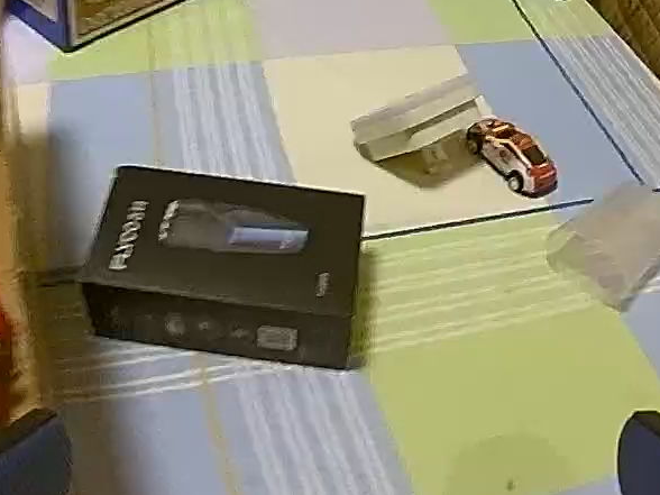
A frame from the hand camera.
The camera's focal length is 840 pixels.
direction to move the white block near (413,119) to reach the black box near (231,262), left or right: left
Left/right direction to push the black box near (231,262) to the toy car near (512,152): right.
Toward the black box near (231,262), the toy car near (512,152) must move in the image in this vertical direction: down.
